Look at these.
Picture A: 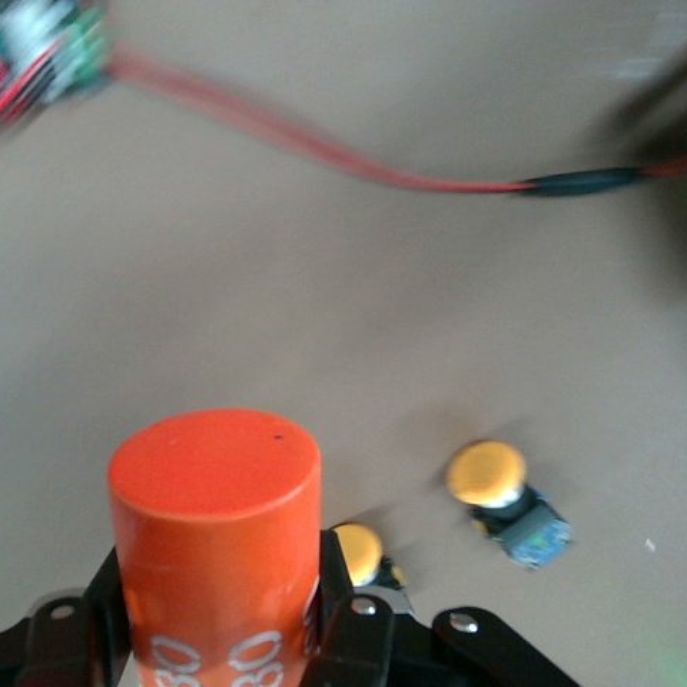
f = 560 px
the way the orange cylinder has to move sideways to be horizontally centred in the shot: right.
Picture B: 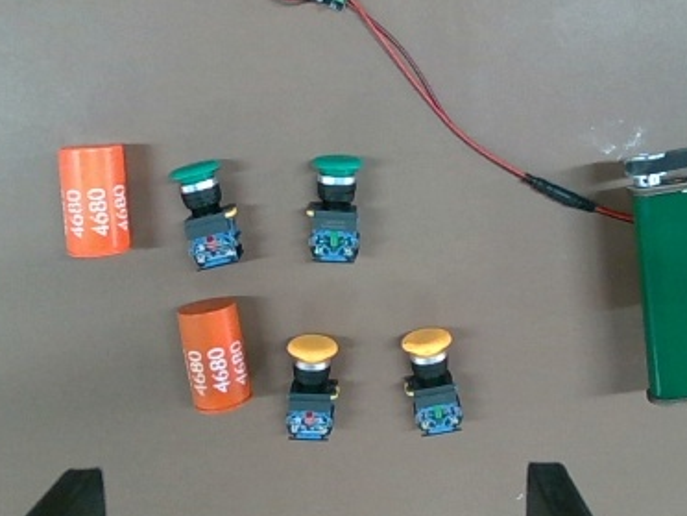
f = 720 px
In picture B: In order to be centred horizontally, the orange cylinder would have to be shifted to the right.
